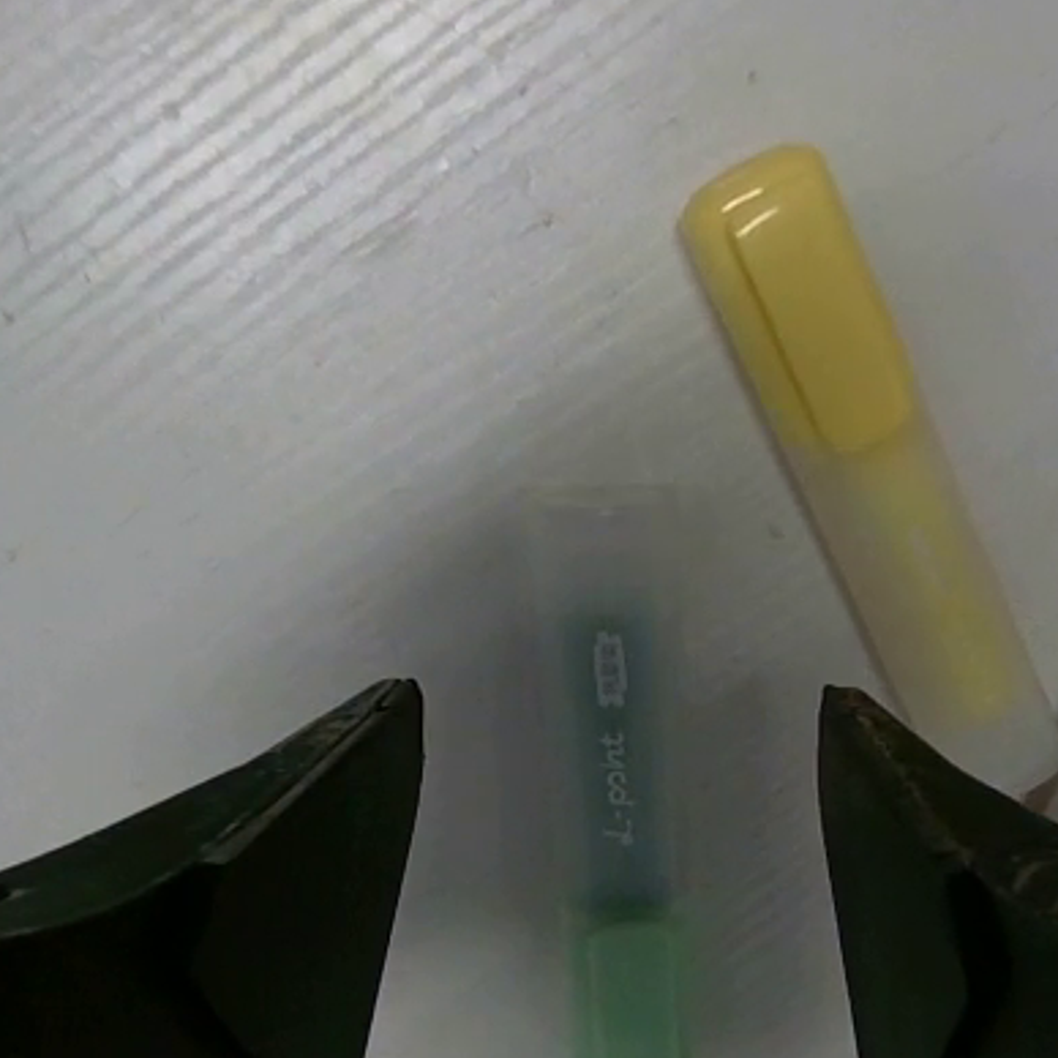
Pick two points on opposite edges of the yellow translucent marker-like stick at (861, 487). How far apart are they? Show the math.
Real size ≈ 2.3 cm
Edges: (810, 511), (940, 453)
Size in the image = √((940 - 810)² + (511 - 453)²) = 142 px
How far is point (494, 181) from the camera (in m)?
0.161
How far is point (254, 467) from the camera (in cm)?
16.8
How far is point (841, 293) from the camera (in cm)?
15.9
